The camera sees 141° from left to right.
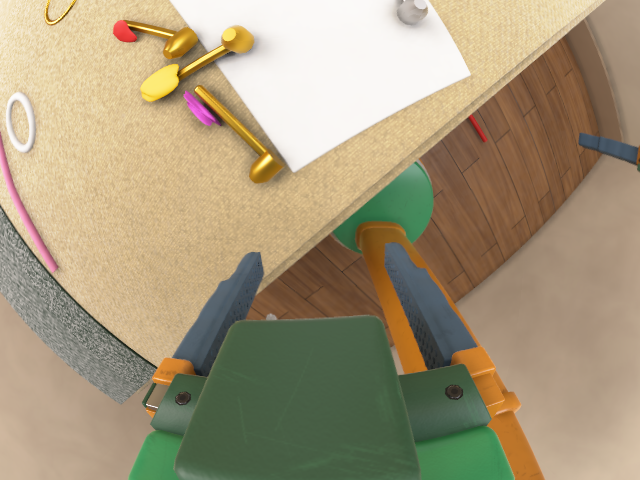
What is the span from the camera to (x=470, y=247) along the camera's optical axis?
1.083 m

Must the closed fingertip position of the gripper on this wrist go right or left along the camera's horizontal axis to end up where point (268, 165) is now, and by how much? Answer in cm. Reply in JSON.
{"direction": "left", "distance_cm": 4.0}

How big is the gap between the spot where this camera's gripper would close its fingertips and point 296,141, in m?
0.093

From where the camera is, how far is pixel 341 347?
0.134 feet

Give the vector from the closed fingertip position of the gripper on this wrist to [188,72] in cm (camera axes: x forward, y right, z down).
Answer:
(-1.3, -10.5, -14.4)

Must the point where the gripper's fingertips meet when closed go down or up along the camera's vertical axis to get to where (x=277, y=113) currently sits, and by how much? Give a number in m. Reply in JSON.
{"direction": "up", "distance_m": 0.109}

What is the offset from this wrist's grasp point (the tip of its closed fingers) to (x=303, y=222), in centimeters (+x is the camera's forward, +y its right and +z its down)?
(5.4, -1.6, -2.8)

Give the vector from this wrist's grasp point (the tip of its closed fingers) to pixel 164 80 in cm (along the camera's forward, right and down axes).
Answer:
(-1.9, -12.3, -13.6)

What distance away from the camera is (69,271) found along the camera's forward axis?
23.7cm

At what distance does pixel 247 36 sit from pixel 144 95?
99 millimetres

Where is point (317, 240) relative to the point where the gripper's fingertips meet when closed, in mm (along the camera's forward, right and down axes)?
(67, -4, -12)

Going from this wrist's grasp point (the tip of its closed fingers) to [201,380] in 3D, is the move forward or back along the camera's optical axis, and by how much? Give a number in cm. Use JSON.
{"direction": "back", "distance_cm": 11.0}

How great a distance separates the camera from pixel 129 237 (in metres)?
0.220

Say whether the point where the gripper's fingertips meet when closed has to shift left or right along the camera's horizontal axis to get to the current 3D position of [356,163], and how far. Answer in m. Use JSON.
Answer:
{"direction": "right", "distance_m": 0.027}

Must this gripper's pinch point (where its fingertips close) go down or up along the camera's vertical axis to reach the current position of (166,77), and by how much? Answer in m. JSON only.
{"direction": "up", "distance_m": 0.139}

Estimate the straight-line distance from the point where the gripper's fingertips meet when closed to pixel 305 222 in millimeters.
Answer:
62

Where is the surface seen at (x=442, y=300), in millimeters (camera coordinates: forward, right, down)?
(99, 52, 26)

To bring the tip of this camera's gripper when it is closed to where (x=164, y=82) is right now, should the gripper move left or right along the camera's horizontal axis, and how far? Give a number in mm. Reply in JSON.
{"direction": "left", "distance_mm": 123}
